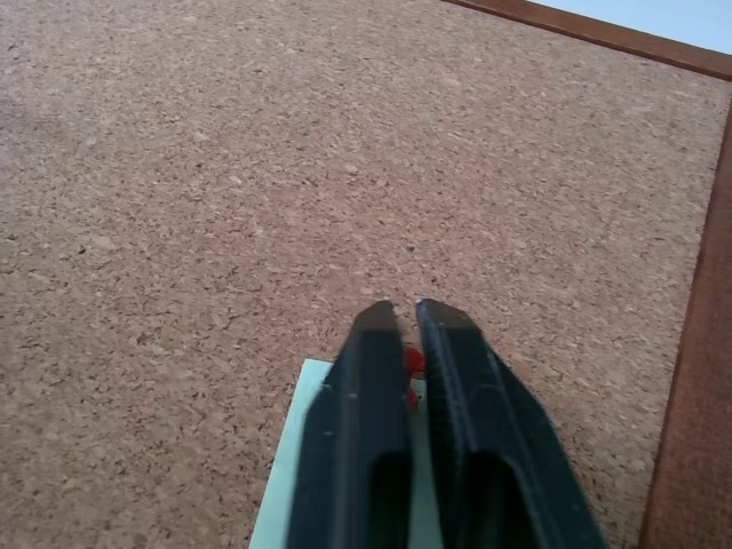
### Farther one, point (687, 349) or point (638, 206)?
point (638, 206)

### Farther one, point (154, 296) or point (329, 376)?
point (154, 296)

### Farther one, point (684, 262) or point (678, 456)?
point (684, 262)

